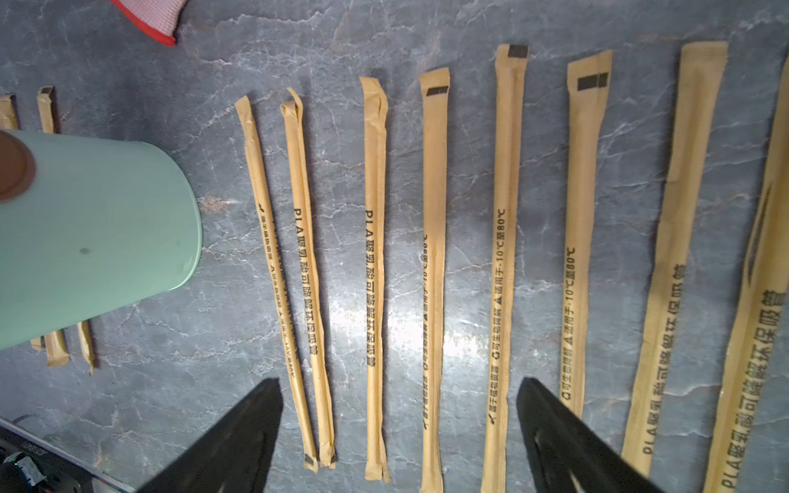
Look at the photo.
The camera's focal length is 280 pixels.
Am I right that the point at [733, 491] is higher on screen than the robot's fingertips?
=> No
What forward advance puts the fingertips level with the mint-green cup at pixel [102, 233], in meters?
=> Approximately 0.067 meters
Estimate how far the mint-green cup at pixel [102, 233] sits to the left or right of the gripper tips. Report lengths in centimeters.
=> 15.5 centimeters left
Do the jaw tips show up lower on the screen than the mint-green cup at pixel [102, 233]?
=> Yes
